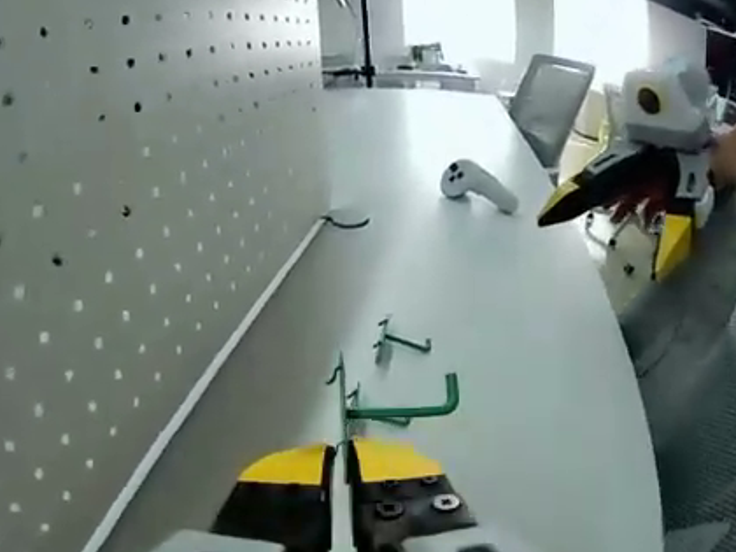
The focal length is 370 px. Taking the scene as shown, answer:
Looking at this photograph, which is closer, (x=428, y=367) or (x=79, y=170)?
(x=79, y=170)

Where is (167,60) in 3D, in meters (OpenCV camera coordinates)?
(-0.115, -0.127, 0.167)

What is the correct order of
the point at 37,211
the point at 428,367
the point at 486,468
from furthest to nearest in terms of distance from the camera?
the point at 428,367
the point at 486,468
the point at 37,211

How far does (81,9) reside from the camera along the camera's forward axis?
98 millimetres

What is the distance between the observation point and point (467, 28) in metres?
4.272

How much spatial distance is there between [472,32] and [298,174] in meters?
5.379

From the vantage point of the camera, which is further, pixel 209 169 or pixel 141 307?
pixel 209 169

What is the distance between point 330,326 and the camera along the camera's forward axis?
32.1 centimetres

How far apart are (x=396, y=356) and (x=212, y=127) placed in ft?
0.731

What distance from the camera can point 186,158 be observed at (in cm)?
20.7

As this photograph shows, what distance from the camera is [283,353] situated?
0.968 ft

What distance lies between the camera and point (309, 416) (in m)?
0.245

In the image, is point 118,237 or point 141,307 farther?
point 141,307

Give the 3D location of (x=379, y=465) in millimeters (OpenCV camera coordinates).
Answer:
(4, 48, 86)

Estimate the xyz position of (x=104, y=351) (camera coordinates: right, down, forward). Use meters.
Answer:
(-0.141, 0.042, 0.160)

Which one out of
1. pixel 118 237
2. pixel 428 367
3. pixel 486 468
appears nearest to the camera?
pixel 118 237

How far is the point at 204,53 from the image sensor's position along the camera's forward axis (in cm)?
19.6

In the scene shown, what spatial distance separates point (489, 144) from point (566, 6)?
210.07 inches

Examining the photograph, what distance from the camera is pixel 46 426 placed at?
0.386 ft

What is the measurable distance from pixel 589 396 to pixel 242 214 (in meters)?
0.319

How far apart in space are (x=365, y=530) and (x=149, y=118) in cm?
21.2

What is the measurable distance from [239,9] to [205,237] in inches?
7.11

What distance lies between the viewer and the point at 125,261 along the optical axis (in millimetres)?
170
